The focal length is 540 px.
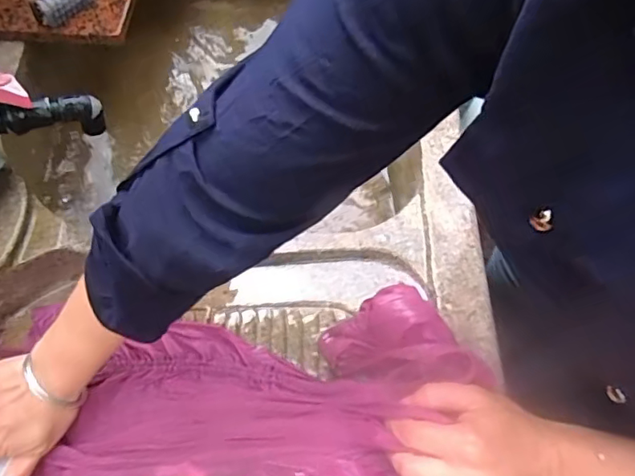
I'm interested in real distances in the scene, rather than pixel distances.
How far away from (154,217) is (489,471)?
280mm

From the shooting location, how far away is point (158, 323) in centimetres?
37.7

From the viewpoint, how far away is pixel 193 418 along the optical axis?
459 millimetres

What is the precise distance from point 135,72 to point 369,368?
0.612 meters

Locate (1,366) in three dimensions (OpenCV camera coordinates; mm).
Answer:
(-277, 112, 430)

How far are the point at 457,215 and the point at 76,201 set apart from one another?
44.0cm

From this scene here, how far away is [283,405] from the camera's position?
45.4cm

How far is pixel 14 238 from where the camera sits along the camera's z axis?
1.573ft

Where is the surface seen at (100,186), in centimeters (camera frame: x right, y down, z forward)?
(-26.1, -6.1, 60.9)

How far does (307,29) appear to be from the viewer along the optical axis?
24.0 centimetres

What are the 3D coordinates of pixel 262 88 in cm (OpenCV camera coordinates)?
(-3.0, -7.3, 26.5)

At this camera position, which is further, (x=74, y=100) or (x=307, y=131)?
(x=74, y=100)

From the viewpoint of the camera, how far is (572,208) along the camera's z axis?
237 mm

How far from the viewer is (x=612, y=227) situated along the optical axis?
23.3 centimetres

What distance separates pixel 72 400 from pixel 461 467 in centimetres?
30.4

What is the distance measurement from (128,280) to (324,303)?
22.7 centimetres

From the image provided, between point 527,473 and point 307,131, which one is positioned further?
point 527,473

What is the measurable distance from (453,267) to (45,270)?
393 mm

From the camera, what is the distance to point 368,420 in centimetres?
42.8

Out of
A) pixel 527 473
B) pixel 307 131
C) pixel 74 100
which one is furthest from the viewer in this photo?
pixel 74 100

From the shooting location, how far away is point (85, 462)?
0.441 m

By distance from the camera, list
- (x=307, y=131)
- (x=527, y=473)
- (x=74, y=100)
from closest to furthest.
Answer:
(x=307, y=131) → (x=527, y=473) → (x=74, y=100)
